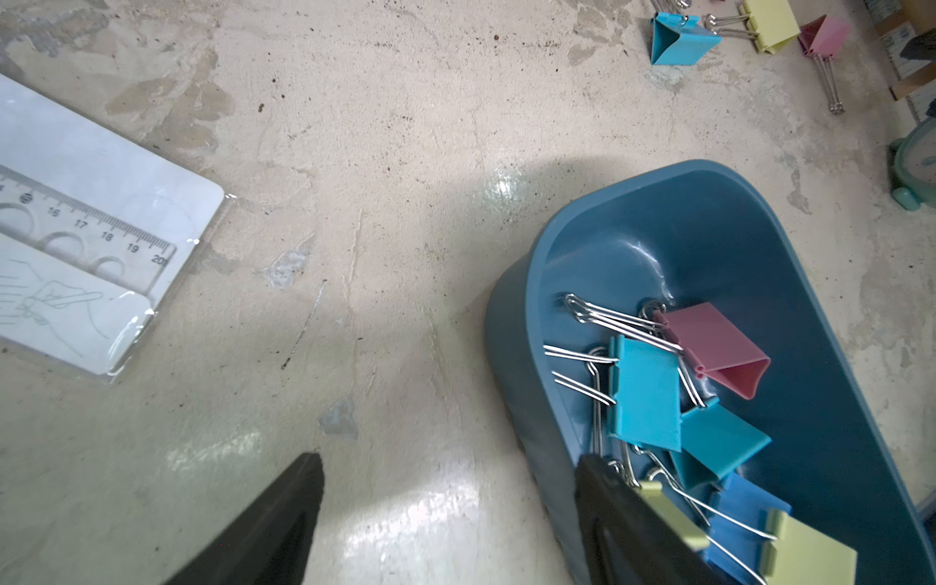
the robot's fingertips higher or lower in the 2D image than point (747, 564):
Higher.
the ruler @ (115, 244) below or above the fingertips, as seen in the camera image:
Above.
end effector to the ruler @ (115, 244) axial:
6 centimetres.
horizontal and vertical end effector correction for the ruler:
13 centimetres left, then 4 centimetres up.
